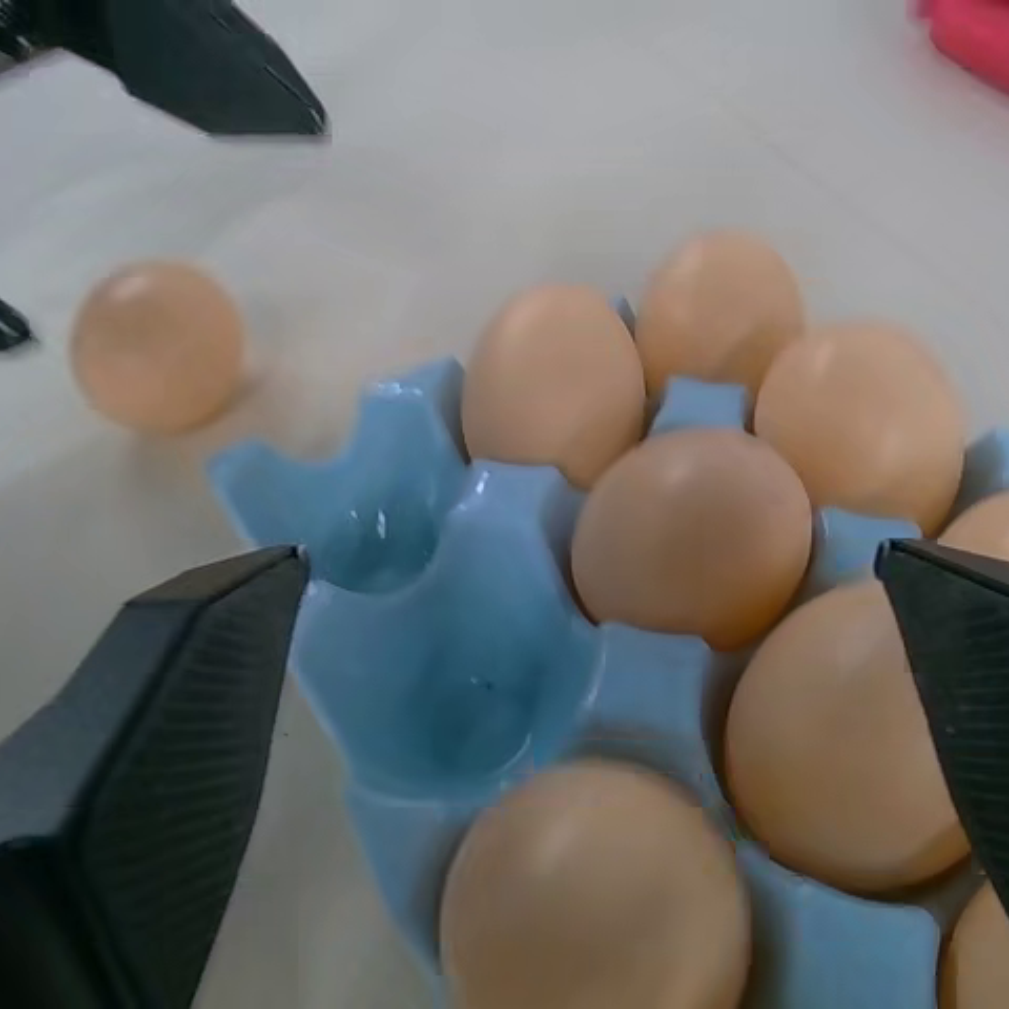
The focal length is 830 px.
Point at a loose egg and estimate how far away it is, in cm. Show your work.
Position in the image: (156, 347)
Endpoints: (71, 370), (245, 330)
Size in pixels = √((245 - 71)² + (370 - 330)²) = 179 px
True size ≈ 4.4 cm
Distance from the camera = focal length · true size / size in pixels = 830 · 4.4 / 179 = 20.4 cm
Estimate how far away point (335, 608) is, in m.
0.15
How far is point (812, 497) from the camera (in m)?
0.17
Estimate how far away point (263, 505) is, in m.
0.17
